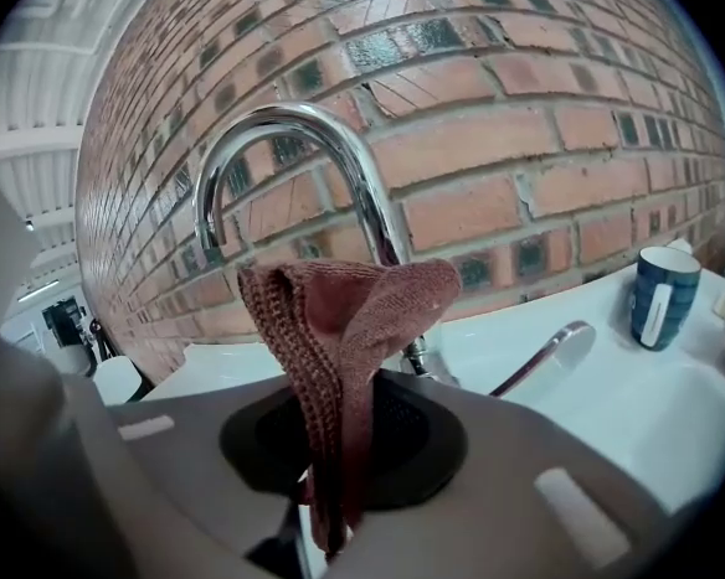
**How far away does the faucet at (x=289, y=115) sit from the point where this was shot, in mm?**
Roughly 76 millimetres from the viewpoint.

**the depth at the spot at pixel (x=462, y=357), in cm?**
18.5 centimetres from the camera.

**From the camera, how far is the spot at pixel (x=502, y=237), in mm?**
The camera is 155 millimetres from the spot at pixel (x=502, y=237).

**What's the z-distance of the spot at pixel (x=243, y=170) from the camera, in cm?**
17.4 centimetres, roughly.

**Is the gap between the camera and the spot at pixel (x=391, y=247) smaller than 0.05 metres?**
No

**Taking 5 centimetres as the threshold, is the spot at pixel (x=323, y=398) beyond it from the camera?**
Yes

